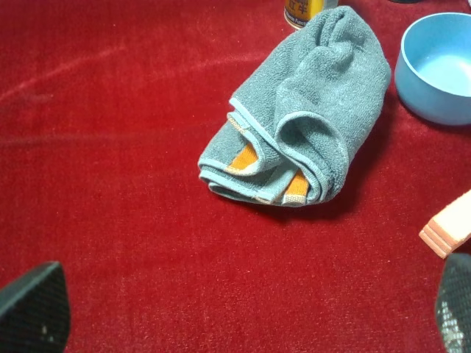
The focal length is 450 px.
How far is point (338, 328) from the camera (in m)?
0.348
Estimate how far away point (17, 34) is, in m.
0.531
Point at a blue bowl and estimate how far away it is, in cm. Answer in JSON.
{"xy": [438, 66], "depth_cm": 48.5}
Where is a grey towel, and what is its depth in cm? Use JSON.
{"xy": [302, 110], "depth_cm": 34.9}
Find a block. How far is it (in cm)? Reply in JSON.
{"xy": [449, 224], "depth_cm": 35.4}
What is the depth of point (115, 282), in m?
0.370
